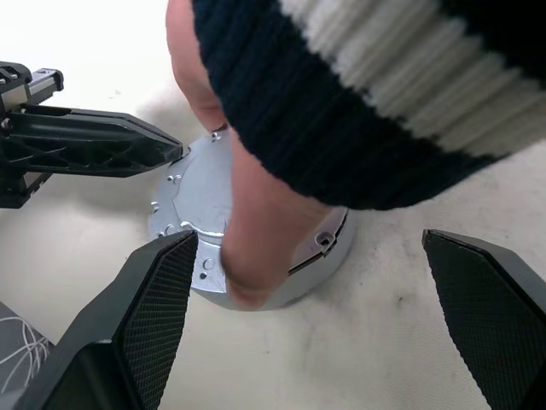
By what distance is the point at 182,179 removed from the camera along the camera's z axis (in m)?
0.16

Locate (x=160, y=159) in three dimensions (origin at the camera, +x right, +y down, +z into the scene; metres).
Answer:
(-0.053, -0.023, 0.166)

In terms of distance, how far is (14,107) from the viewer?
0.495ft

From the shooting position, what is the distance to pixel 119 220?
192mm

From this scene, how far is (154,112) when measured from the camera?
23.3 cm

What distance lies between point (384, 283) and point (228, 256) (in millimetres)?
74

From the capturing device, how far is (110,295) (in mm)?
63

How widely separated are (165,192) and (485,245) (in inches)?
5.08

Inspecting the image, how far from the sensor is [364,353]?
0.13 meters

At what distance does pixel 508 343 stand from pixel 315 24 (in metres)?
0.07

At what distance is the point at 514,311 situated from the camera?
0.06 meters

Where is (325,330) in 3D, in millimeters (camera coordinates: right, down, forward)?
(23, 50, 135)

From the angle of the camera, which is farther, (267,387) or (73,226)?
(73,226)

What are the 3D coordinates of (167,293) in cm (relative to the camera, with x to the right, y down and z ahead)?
(-2.2, 1.9, 7.4)

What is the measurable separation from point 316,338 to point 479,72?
0.12 metres

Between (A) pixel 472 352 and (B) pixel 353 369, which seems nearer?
(A) pixel 472 352

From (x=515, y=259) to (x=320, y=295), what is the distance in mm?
81

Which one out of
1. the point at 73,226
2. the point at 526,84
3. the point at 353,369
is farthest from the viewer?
the point at 73,226

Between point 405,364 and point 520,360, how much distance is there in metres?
0.07

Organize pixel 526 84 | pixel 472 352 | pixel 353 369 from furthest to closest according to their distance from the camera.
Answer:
pixel 353 369
pixel 472 352
pixel 526 84

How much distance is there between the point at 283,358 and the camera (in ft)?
0.44

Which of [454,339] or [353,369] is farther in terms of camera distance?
[353,369]

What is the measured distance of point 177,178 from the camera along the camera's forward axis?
161mm
